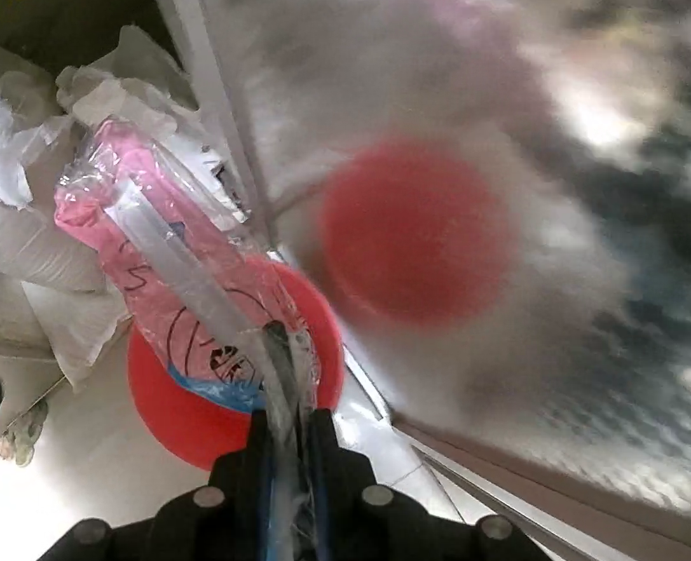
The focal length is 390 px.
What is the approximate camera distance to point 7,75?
17.4cm

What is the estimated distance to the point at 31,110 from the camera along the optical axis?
0.198m

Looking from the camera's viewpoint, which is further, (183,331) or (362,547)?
(183,331)

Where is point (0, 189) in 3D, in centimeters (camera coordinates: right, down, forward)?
(-22.8, -7.0, 18.2)

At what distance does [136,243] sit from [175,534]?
0.087 meters

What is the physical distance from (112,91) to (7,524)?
27.28 inches

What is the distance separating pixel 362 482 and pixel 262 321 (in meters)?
0.061

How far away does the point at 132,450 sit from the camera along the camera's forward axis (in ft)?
1.527

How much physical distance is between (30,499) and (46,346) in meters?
0.305

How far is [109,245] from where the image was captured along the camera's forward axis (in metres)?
0.109

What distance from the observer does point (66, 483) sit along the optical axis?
16.70 inches

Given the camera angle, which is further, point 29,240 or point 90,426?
point 90,426

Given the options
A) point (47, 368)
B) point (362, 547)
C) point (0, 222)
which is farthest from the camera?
point (47, 368)

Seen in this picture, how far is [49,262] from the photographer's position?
0.289 m

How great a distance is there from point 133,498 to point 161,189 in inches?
21.46

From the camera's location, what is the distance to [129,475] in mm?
455

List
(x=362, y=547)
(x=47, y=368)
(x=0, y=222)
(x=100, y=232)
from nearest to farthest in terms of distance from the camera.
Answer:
1. (x=362, y=547)
2. (x=100, y=232)
3. (x=0, y=222)
4. (x=47, y=368)

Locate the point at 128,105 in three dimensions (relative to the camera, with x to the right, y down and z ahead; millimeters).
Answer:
(-162, -142, 248)

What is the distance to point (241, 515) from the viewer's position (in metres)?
0.066

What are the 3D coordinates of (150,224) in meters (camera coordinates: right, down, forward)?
(-0.059, -0.018, 0.109)

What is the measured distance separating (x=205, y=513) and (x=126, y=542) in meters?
0.018

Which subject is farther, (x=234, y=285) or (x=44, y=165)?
(x=44, y=165)

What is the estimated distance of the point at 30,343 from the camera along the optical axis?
1.114 ft
